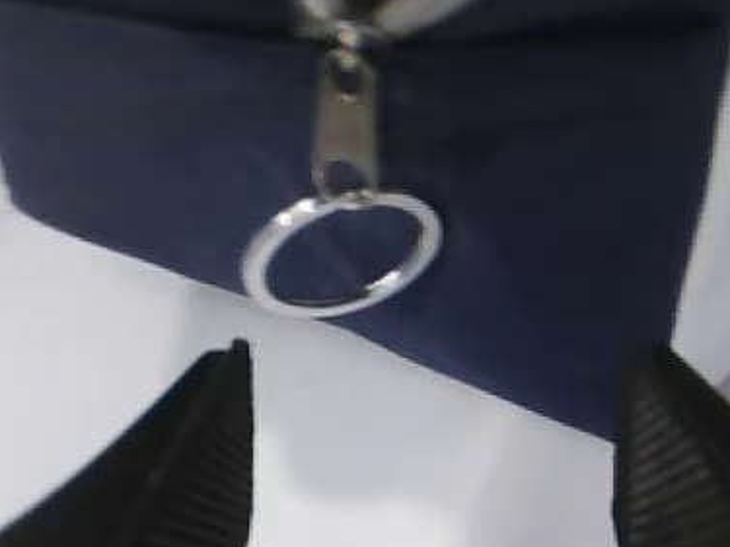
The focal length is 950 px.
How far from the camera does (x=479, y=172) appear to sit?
14.0cm

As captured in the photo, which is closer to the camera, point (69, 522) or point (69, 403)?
point (69, 522)

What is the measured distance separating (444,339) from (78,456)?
8.2 centimetres

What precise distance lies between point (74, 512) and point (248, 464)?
3.6 cm

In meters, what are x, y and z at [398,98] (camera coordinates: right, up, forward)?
(0.004, 0.023, 0.124)

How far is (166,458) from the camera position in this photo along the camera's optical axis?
0.09m

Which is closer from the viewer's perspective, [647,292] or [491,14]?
[491,14]

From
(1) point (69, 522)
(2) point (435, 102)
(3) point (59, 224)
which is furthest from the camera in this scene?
(3) point (59, 224)

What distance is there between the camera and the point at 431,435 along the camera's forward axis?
7.90 inches

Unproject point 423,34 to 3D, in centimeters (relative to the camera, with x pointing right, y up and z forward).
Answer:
(0.7, 2.9, 11.2)

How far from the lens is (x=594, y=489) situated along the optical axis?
19.3cm

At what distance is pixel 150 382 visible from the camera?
20.7 cm

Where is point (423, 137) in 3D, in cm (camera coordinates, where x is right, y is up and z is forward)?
(0.8, 1.9, 13.2)

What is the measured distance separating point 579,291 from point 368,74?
0.204 feet

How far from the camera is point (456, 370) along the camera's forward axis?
0.18 m

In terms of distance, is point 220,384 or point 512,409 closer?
point 220,384

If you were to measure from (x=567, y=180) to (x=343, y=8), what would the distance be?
5.3cm

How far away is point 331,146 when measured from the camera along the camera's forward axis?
0.429ft

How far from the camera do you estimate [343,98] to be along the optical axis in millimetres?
122

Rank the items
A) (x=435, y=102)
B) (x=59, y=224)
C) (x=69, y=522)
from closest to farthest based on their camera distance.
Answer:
(x=69, y=522) → (x=435, y=102) → (x=59, y=224)

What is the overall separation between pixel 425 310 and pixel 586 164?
1.63 inches

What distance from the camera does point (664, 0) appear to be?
0.11 metres

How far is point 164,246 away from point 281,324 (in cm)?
5.2
